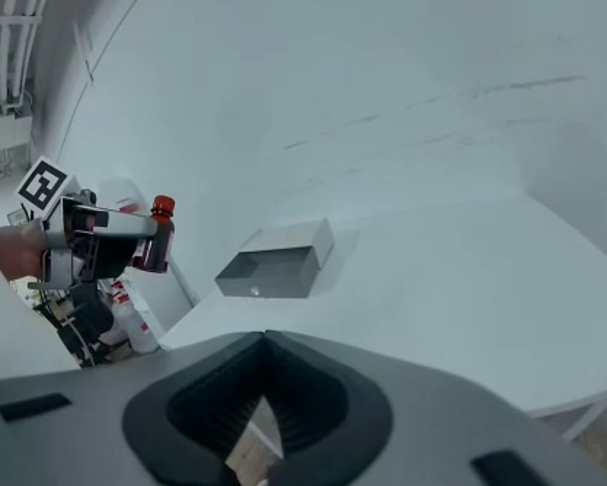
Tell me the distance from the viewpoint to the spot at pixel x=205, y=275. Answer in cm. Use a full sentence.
Seen from the camera, the spot at pixel x=205, y=275 lies at a depth of 118.8 centimetres.
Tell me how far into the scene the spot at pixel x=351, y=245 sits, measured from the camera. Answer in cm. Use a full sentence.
The spot at pixel x=351, y=245 appears at a camera distance of 57.3 centimetres.
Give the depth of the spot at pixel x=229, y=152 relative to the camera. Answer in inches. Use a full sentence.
The depth of the spot at pixel x=229, y=152 is 30.3 inches.
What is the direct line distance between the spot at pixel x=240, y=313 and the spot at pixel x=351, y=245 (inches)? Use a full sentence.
The distance of the spot at pixel x=240, y=313 from the spot at pixel x=351, y=245 is about 12.6 inches.
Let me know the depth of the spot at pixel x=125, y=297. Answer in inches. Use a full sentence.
The estimated depth of the spot at pixel x=125, y=297 from the camera is 48.8 inches.
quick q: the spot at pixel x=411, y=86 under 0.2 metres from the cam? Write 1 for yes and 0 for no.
0
